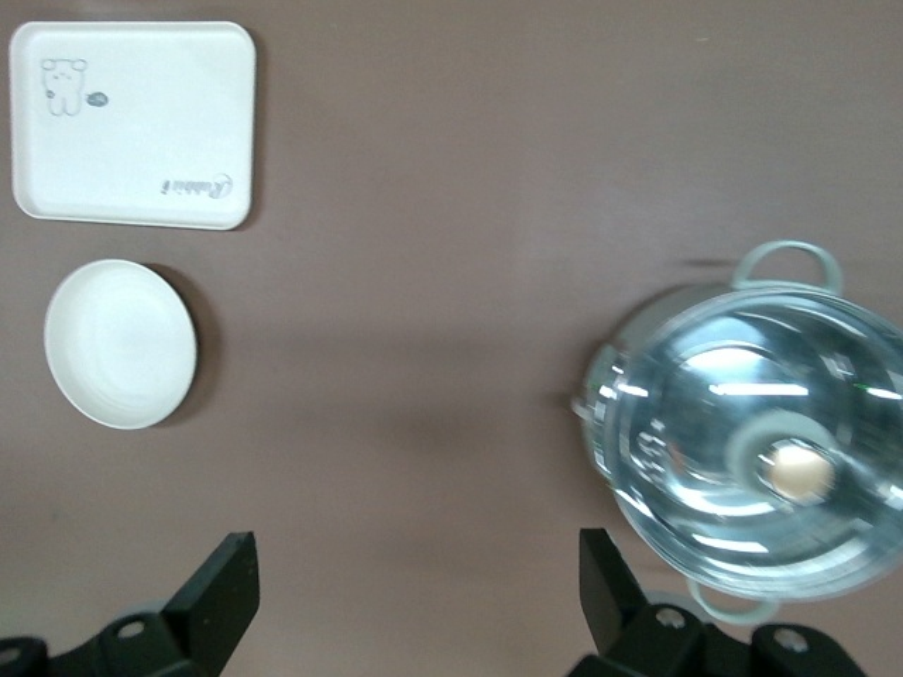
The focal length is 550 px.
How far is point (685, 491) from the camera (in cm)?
48.7
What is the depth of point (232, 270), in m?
0.619
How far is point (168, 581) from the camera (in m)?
0.679
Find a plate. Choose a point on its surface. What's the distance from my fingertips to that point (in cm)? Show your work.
Where the fingertips would meet: at (419, 539), depth ≈ 16.4 cm
Plate: at (120, 346), depth ≈ 65.3 cm
Forward = object depth - fingertip depth = 65.3 - 16.4 = 48.9 cm
Right of the fingertips ≈ -39.2 cm
Down from the fingertips ≈ -5.3 cm
Distance = √(forward² + right² + down²) = √(48.9² + (-39.2)² + (-5.3)²) = 62.9 cm
